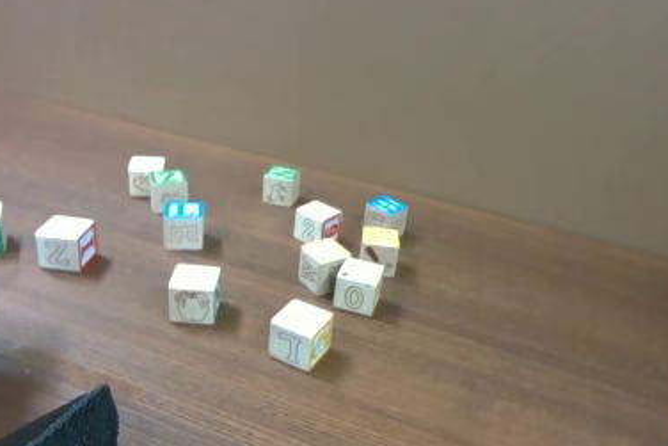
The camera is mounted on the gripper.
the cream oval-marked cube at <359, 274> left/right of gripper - left
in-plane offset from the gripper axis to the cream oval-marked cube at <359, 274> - left by 1.1 in, down by 5.8 in
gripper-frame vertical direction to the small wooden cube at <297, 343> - down
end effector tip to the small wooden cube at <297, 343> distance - 10.8 in
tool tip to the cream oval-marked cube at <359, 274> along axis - 11.6 in
